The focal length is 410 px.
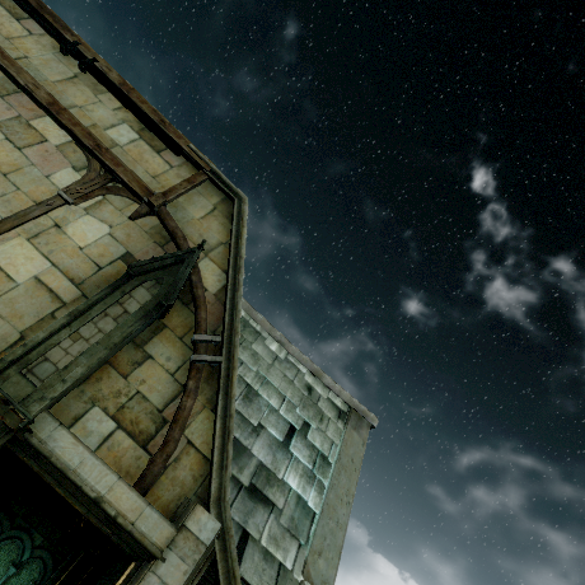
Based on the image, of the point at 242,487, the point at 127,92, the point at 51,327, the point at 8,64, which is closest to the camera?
the point at 51,327

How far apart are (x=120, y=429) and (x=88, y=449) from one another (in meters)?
0.58

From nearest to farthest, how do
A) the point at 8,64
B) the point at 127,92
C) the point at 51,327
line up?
the point at 51,327, the point at 8,64, the point at 127,92

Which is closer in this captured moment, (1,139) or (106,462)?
(106,462)

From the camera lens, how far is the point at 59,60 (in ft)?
31.3

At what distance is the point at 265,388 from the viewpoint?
390 inches

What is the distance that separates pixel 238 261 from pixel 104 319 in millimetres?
2986

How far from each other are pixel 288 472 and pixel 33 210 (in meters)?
7.09

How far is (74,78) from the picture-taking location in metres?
9.52

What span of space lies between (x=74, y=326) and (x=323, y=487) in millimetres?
6001

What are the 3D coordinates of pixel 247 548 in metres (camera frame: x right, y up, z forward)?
(-0.73, -4.20, 7.23)

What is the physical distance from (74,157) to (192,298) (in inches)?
153

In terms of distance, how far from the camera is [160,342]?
7820mm

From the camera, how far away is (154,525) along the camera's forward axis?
21.0 feet

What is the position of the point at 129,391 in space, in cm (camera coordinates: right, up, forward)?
(-273, -162, 725)

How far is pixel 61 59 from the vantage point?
9591 millimetres

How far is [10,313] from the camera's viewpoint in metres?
6.95

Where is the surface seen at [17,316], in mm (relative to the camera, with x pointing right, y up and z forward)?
(-4425, -339, 6978)

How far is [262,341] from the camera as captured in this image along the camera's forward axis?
1093 centimetres

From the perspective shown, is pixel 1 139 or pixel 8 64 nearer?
pixel 1 139

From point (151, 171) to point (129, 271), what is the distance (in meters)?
3.09

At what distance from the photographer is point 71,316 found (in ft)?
22.4

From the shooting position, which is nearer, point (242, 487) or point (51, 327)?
point (51, 327)
